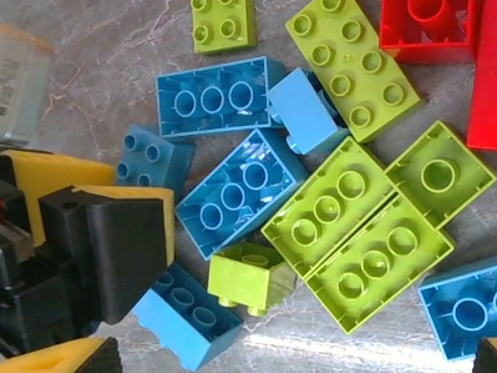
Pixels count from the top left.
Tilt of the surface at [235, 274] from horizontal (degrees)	6°
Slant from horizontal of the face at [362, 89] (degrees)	2°
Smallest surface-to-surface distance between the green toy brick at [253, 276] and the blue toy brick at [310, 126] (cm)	5.3 centimeters
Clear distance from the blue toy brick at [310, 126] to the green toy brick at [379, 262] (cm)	3.2 centimeters
